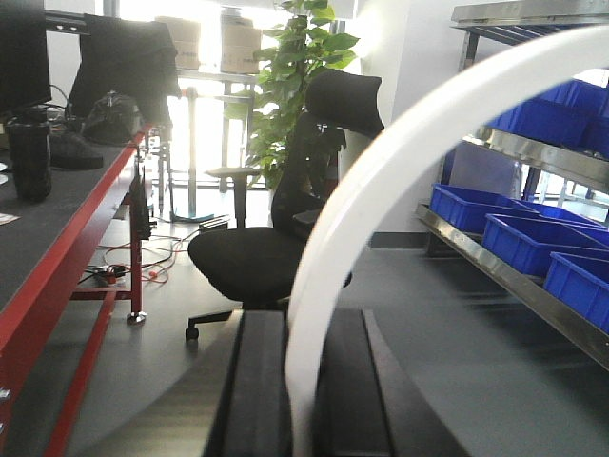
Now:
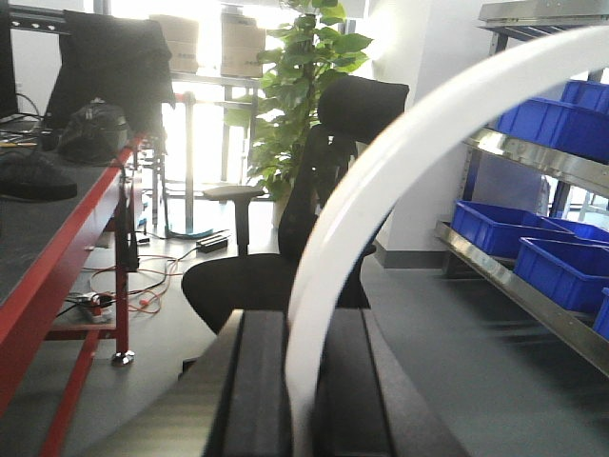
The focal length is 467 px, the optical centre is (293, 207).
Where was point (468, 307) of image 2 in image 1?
[445, 280]
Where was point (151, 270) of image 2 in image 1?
[159, 248]
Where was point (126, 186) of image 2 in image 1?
[140, 164]
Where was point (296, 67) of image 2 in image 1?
[289, 64]
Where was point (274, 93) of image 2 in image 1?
[269, 88]
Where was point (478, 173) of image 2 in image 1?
[454, 160]
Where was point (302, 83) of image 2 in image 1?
[294, 78]
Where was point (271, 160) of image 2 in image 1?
[267, 150]
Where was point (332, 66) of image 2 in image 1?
[323, 63]
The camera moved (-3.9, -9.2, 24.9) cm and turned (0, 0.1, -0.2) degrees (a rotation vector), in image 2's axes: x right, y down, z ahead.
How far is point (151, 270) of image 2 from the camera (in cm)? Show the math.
In image 1: (159, 248)
Lens distortion: small
Corrected for the turn = (159, 248) rotated by (0, -0.1, 0.2) degrees = (158, 248)
Parallax in y = 248 - 270 = -22 px
Pixels from centre = 248 - 207 = 41 px
Depth = (focal length · move down - pixels from centre · move ahead) / parallax = (467 · (-9.2) - 41 · 24.9) / (-22) = (-4296.4 - 1020.9) / (-22) = -5317.3 / (-22) = 241.7 cm
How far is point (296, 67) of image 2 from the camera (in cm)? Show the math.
In image 1: (289, 64)
Lens distortion: small
Corrected for the turn = (289, 64) rotated by (0, -0.1, 0.2) degrees = (289, 64)
Parallax in x = 289 - 296 = -7 px, too small to triangulate
Depth ≈ 259.3 cm
